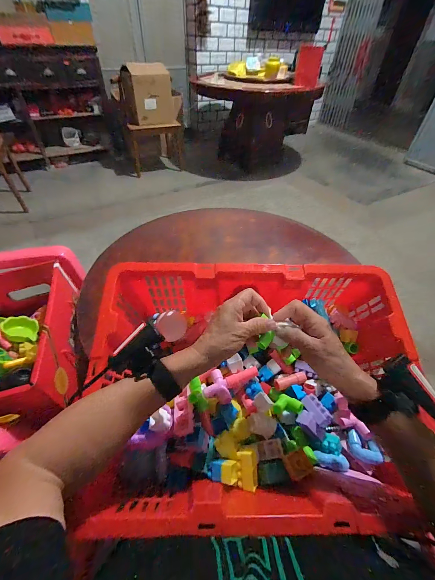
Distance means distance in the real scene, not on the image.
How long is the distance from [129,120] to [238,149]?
979mm

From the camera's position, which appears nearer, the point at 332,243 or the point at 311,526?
the point at 311,526

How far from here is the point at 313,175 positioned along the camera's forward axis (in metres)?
2.300

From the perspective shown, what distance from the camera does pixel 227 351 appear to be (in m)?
0.321

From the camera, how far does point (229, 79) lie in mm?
1956

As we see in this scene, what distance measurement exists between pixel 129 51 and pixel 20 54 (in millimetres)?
788

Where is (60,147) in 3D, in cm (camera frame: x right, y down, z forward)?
(-131.7, -119.7, 212.8)

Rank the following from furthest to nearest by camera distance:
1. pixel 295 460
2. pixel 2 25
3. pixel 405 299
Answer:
pixel 2 25, pixel 405 299, pixel 295 460

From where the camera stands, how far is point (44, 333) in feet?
1.622

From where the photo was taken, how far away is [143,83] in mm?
1779

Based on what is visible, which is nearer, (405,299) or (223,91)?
(405,299)

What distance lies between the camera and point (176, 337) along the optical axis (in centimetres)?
48.2

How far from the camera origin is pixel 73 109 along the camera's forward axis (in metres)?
2.019

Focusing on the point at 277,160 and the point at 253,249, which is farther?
the point at 277,160

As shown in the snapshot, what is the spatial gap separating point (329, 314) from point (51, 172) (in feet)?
8.525

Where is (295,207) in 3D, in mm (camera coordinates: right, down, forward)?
(643, -680, 2076)

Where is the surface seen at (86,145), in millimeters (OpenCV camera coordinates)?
(-1123, -1236, 2168)

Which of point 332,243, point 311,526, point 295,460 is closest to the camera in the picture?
point 311,526

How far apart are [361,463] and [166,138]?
255.9cm

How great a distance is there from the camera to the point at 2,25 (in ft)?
5.471

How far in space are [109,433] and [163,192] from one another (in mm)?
2138

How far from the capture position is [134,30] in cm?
200.9

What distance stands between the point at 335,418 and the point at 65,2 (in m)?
2.847
